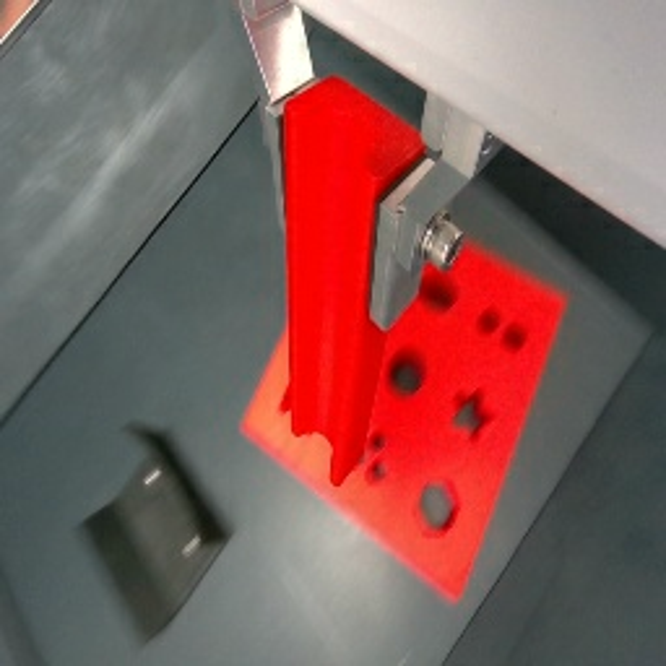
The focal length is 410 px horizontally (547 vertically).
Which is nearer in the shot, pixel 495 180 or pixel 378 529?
pixel 378 529

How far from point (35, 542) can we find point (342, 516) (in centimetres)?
36.3

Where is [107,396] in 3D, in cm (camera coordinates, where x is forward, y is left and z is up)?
(49.4, 26.6, -5.9)

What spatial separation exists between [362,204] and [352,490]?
288 millimetres

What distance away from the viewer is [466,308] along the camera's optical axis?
39.3cm

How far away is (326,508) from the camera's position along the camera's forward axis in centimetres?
42.3

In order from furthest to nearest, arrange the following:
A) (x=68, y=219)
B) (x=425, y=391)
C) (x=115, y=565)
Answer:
(x=68, y=219), (x=115, y=565), (x=425, y=391)

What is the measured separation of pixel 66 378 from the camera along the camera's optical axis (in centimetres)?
50.9

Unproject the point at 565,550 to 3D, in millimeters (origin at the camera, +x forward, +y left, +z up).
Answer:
(352, -211, -143)

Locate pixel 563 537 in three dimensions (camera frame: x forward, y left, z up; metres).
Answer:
(0.360, -0.213, -0.137)

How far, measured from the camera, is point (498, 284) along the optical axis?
15.46 inches

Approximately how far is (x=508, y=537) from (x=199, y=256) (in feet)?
1.386

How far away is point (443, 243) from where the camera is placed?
0.107 meters

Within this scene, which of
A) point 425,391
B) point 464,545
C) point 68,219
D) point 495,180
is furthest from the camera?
point 68,219

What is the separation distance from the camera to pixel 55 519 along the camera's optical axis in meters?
0.472

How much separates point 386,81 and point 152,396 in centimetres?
40.9

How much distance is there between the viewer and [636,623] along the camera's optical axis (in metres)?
0.294

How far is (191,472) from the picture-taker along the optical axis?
0.455 metres

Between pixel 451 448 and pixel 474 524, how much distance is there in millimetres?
51

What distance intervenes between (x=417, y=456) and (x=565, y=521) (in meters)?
0.142

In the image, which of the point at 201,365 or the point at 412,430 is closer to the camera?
the point at 412,430

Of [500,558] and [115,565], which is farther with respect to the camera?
[115,565]

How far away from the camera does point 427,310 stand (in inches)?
15.70
